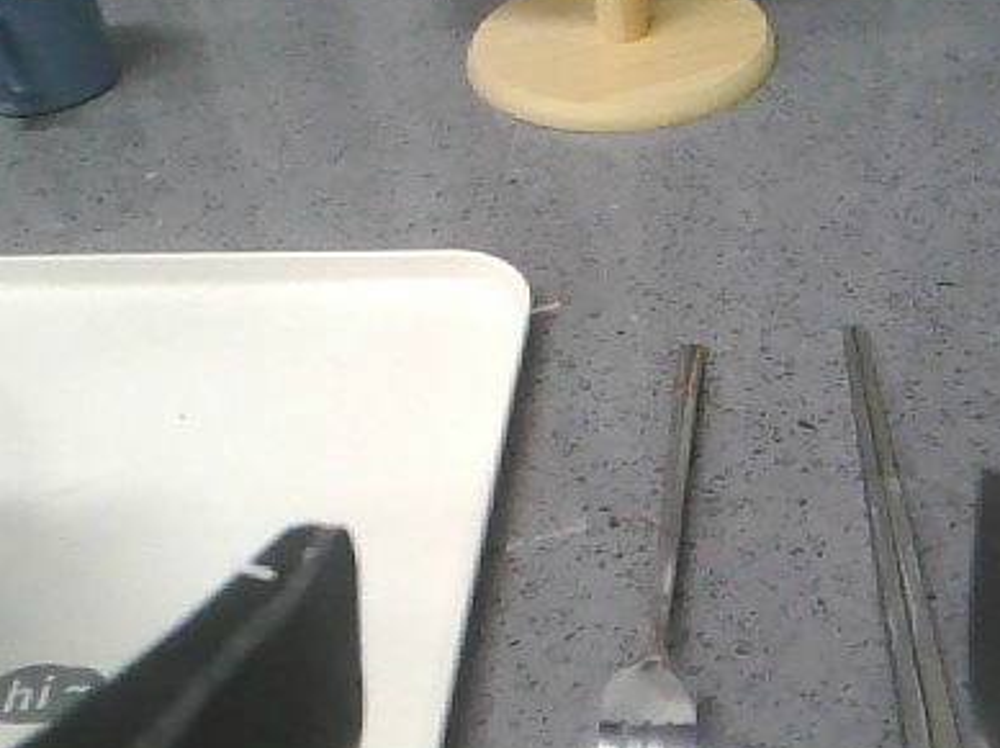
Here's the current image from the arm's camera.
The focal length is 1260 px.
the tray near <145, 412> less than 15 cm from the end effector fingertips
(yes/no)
no
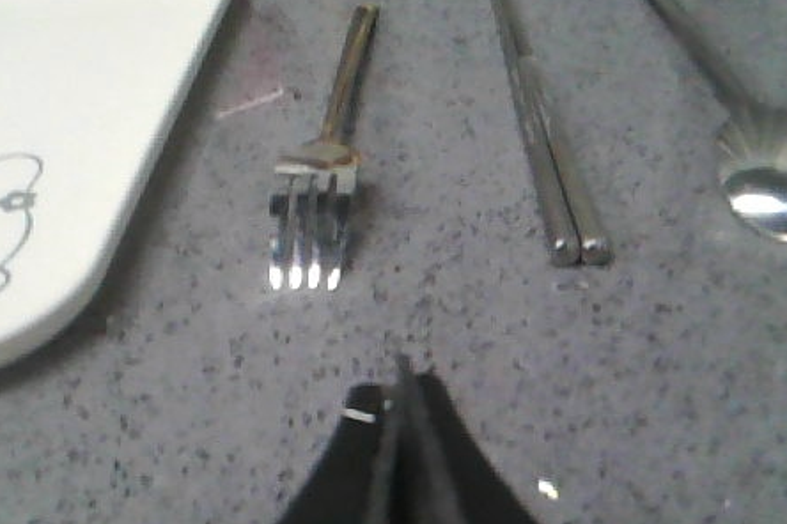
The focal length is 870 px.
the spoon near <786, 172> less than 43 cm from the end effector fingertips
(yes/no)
yes
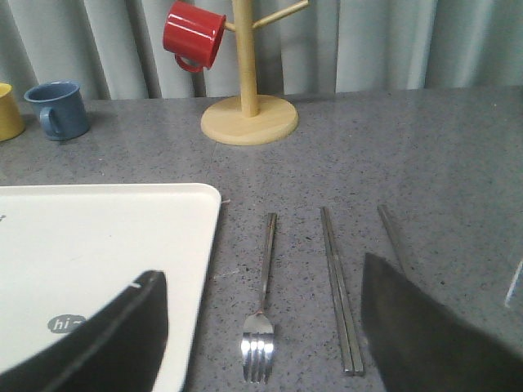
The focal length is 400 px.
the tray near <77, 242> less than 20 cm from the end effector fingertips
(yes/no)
no
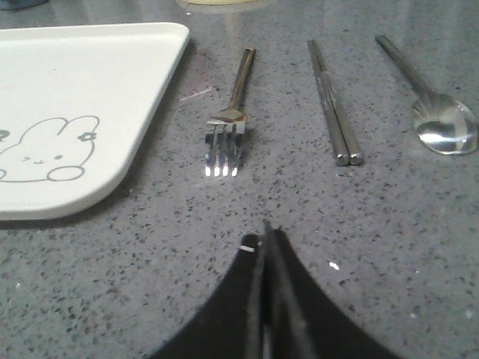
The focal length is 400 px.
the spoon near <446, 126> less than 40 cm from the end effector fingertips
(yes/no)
yes
